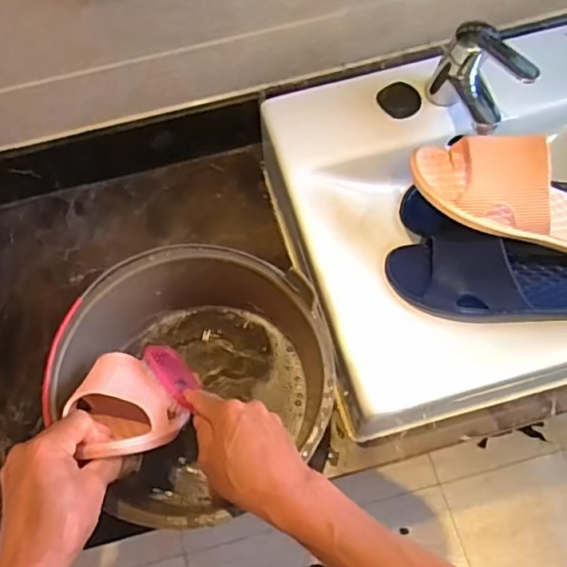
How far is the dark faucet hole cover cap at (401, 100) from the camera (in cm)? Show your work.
Endpoints: (376, 100), (422, 100)
True size ≈ 5.7 cm
Size in the image = 422 - 376 = 46 px
Focal length ≈ 570 px
Distance from the camera = focal length * true size / size in the image = 570 * 5.7 / 46 = 70.6 cm
